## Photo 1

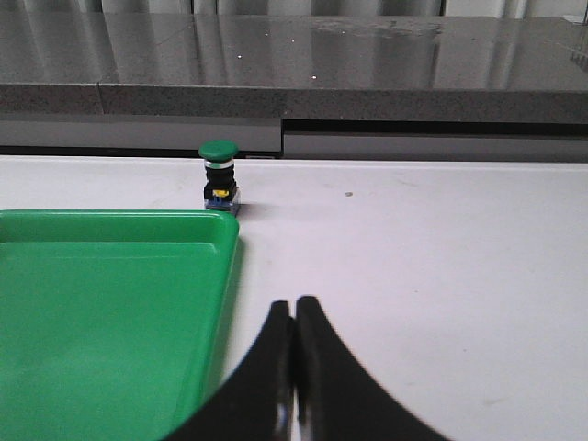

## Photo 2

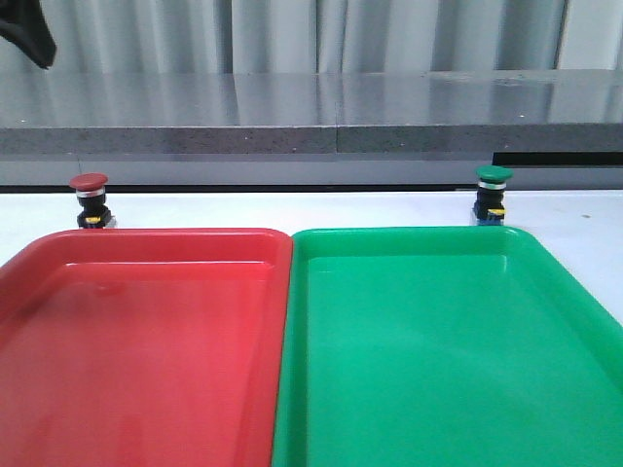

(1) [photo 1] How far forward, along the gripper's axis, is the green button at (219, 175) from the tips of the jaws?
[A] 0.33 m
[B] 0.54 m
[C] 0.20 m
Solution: A
